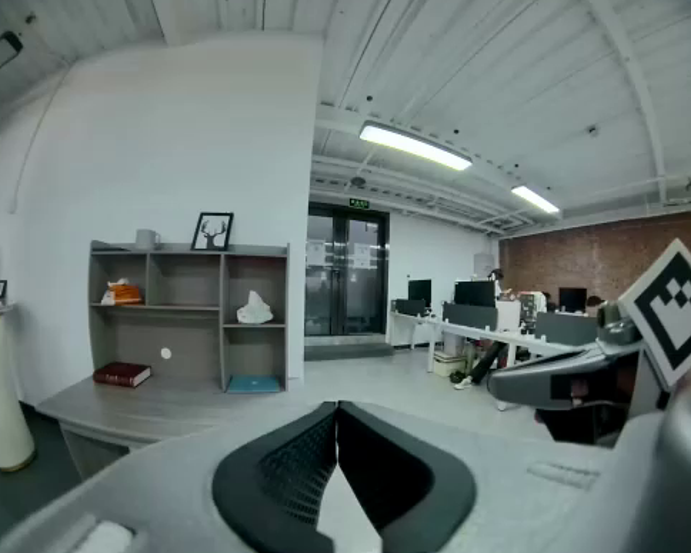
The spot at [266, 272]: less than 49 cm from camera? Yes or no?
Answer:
No
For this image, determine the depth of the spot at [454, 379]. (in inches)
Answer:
Around 95 in
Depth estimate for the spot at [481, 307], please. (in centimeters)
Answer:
Around 213 cm
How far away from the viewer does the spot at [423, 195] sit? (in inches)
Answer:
Around 147 in
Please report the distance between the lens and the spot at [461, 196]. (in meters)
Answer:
Around 3.40 m
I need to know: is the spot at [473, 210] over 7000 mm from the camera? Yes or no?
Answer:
No
